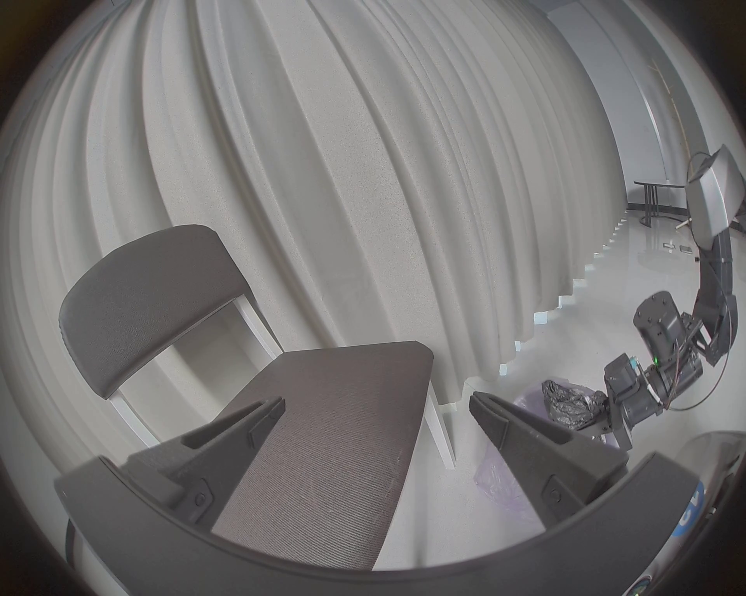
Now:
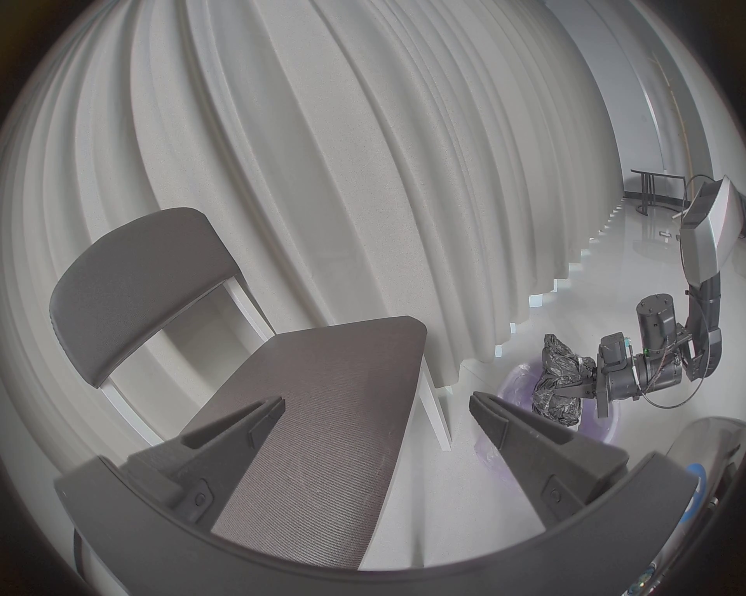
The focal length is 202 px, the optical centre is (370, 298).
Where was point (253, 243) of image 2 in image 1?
[263, 264]
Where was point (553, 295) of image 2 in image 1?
[558, 312]
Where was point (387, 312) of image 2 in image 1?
[395, 336]
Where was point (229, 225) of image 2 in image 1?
[240, 245]
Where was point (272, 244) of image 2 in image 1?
[282, 264]
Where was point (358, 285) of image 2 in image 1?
[366, 306]
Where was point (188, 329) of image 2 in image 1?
[197, 345]
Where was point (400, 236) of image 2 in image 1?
[408, 258]
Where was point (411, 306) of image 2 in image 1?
[417, 328]
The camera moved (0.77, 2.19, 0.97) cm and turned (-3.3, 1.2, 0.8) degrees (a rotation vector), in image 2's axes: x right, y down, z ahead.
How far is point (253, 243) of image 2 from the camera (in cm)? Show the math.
Same point in image 1: (263, 264)
Lens distortion: too large to triangulate
Depth ≈ 38.5 cm
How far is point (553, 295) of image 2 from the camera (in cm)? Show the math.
Same point in image 1: (558, 312)
Lens distortion: too large to triangulate
Depth ≈ 76.4 cm
